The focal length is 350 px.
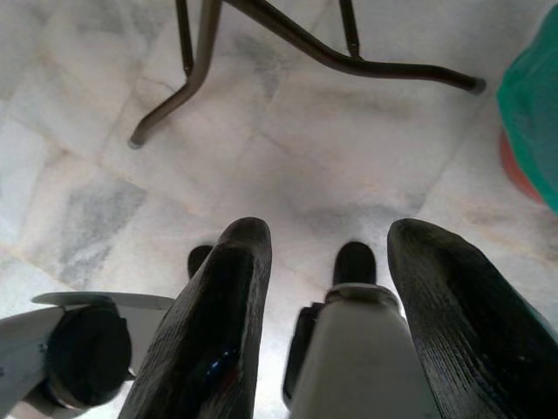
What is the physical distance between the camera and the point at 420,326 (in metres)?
0.08

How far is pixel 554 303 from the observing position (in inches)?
21.98

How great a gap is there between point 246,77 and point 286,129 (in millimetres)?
130

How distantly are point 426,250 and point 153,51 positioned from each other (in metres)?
0.77

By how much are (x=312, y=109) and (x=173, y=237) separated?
0.36 meters

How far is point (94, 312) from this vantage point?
325 millimetres

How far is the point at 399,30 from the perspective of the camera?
2.012 ft

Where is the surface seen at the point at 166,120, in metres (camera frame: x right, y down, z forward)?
(-0.222, -0.172, 0.697)

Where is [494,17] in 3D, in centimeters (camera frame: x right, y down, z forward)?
(36.2, -31.7, 58.6)

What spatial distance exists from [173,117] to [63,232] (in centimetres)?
33.7

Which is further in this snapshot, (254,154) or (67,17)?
(67,17)

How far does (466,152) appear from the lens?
0.59 m

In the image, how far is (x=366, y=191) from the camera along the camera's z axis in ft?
2.03

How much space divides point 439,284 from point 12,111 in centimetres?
98.8

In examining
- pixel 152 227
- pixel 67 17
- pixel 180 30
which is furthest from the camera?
pixel 67 17

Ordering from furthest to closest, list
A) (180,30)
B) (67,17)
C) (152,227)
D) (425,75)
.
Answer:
1. (67,17)
2. (152,227)
3. (180,30)
4. (425,75)

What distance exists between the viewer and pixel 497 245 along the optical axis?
0.58m

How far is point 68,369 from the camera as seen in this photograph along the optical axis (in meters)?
0.29

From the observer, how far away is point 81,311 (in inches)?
12.43

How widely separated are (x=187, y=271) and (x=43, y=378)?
1.305ft

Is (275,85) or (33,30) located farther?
(33,30)

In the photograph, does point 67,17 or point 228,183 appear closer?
point 228,183

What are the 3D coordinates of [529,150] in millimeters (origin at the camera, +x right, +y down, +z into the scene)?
(269, -60, 375)
